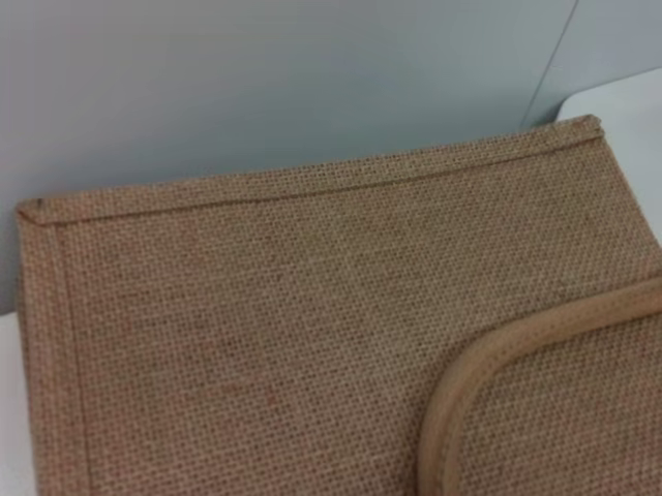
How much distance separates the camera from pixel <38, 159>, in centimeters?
Roughly 23.2 centimeters from the viewpoint.
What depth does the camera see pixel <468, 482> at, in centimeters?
20.0 centimeters from the camera.
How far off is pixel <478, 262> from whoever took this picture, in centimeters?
That's 24.7 centimeters.
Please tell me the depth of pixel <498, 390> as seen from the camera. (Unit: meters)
About 0.219 meters.
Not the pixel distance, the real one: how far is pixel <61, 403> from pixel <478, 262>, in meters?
About 0.156 meters apart.
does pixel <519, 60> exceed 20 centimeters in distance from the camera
yes
